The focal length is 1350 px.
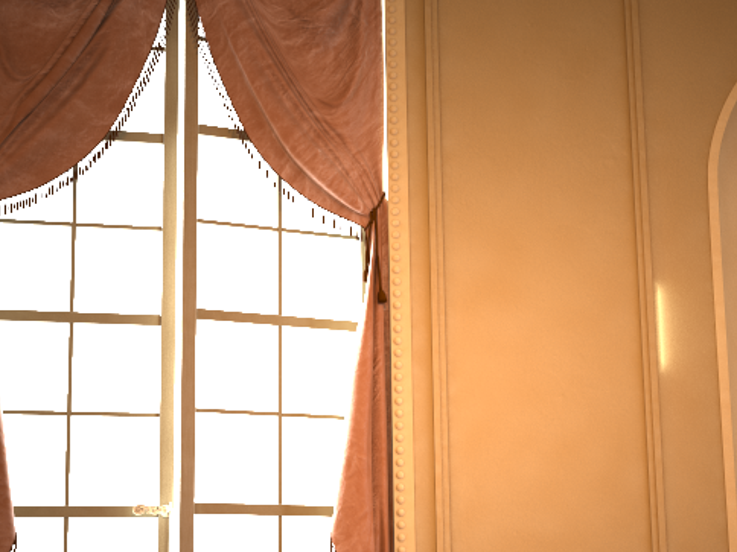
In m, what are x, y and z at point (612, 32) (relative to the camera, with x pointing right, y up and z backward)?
(0.80, 0.79, -4.47)

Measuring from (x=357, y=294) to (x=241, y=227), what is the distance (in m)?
0.44

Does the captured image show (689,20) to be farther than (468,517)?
Yes

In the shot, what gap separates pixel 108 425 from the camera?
14.1 feet

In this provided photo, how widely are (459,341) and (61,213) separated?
1.35 m

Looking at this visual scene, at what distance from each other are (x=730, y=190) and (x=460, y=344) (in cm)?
101

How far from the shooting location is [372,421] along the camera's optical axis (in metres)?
4.17

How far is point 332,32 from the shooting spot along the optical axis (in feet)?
14.9

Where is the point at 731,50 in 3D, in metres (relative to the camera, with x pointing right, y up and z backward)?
(1.16, 0.71, -4.34)

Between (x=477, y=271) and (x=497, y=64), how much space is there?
2.32 ft

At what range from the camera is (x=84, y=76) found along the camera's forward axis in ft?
14.3

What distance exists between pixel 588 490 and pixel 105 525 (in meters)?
1.51

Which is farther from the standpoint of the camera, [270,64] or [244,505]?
[270,64]

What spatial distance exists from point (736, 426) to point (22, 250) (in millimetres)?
2320

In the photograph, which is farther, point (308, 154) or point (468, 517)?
point (308, 154)

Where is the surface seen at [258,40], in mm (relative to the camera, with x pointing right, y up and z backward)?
(-356, 761, -4517)

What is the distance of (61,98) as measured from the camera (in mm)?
4309

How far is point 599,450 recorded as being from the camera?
4107 millimetres

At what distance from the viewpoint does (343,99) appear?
14.6 feet

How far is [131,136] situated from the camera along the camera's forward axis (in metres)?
4.56

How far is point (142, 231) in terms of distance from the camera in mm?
4493
